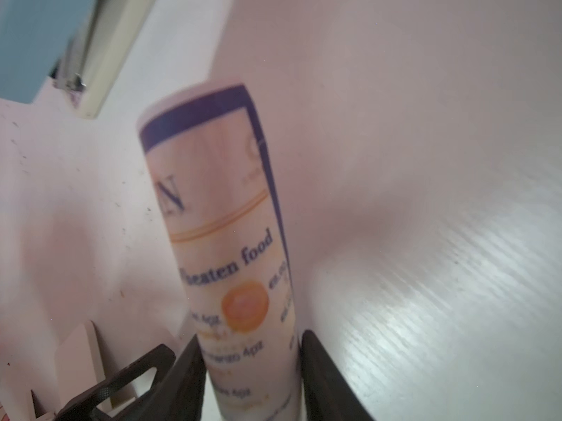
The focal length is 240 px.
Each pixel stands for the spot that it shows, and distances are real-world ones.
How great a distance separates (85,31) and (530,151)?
8.58 inches

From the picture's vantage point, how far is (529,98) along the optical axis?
0.09m

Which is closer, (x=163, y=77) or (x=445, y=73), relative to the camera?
(x=445, y=73)

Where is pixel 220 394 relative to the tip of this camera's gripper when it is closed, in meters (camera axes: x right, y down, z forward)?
(-0.009, 0.003, -0.023)

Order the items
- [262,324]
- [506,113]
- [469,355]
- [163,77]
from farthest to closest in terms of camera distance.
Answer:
[163,77] → [469,355] → [506,113] → [262,324]

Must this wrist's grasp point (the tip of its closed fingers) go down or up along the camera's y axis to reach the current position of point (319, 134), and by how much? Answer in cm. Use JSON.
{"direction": "up", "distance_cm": 8.4}

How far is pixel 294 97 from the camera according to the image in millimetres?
113

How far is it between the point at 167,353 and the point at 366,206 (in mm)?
191

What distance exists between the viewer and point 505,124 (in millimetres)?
90

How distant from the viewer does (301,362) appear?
8.5 centimetres

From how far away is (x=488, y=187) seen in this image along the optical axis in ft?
0.31

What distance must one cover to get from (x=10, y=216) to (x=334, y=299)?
0.45 m

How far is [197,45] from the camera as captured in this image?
0.418 ft

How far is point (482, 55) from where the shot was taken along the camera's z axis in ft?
0.29

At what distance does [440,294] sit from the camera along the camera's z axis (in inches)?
4.33

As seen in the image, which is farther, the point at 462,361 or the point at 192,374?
the point at 462,361

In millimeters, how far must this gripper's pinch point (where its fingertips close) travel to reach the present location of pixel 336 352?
63

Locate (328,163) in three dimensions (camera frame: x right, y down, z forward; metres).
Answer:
(0.022, -0.021, 0.115)

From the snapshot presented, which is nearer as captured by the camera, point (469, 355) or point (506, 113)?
point (506, 113)

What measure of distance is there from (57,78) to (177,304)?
175mm

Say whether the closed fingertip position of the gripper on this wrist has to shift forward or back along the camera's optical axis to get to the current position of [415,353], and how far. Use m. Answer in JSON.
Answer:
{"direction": "forward", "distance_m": 0.025}

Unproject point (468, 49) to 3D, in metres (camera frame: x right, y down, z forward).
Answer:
(0.064, -0.052, 0.089)

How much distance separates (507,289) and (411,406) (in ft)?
0.23

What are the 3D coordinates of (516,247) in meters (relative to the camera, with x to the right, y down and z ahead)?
(0.085, 0.013, 0.097)

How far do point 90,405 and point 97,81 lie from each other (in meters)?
0.22

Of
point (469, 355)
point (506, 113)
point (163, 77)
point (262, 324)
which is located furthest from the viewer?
point (163, 77)

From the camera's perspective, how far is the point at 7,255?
12.99 inches
